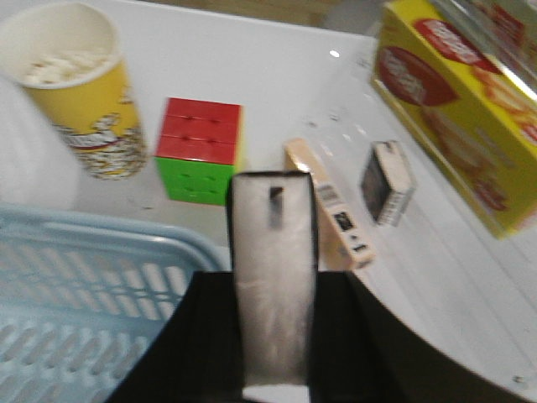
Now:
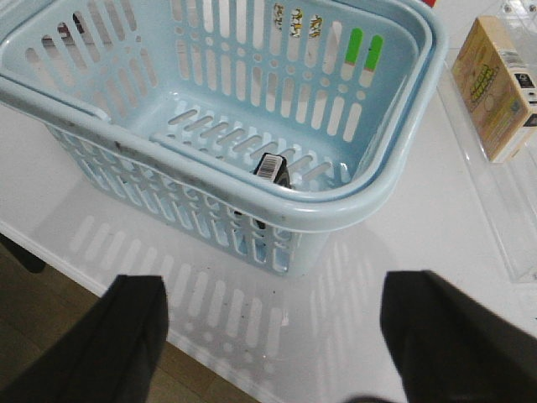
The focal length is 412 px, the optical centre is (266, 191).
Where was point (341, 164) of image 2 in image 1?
hidden
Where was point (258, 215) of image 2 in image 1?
out of view
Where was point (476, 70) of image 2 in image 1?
hidden
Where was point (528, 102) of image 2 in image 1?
[349, 250]
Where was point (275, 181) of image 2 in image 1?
out of view
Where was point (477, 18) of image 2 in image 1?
[286, 146]
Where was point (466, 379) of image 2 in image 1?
on the gripper
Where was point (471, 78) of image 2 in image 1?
hidden
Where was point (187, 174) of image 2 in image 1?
out of view
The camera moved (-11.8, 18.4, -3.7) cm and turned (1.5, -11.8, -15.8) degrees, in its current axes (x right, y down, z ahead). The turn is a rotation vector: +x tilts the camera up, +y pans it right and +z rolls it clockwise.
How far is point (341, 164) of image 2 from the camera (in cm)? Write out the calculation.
Match in image 1: hidden, so can't triangulate
Depth by eye ~ 46.2 cm
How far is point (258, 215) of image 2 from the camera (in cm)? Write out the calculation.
Match in image 1: out of view, so can't triangulate
Depth by eye ~ 23.7 cm
